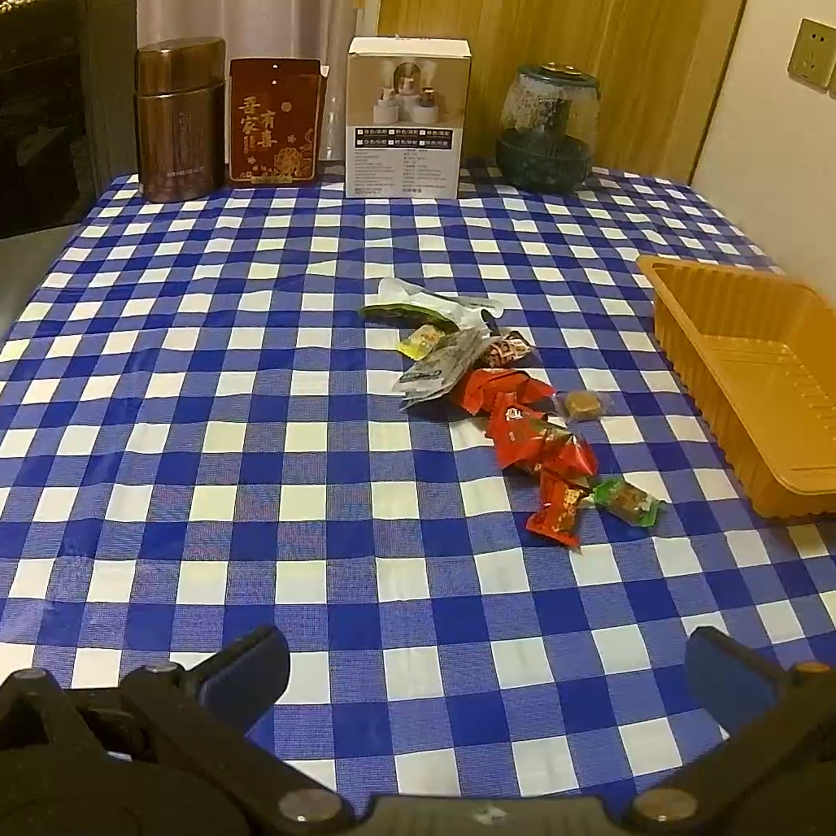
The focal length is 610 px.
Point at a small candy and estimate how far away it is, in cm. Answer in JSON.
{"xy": [624, 499], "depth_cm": 36.8}
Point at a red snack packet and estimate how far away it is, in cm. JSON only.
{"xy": [555, 517], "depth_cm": 35.2}
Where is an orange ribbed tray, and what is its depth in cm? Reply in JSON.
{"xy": [818, 429], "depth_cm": 46.9}
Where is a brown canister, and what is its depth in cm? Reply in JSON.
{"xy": [180, 73], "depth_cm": 49.9}
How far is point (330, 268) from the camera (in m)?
0.53
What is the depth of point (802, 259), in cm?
65.5
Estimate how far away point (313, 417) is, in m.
0.40
